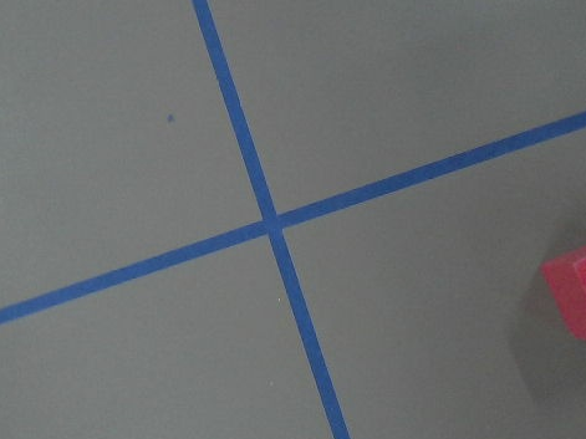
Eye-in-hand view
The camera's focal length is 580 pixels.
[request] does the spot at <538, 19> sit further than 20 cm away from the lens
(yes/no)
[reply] yes
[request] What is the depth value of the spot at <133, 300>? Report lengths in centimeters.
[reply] 38.8 cm
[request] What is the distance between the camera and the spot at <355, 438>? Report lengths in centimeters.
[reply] 37.7 cm
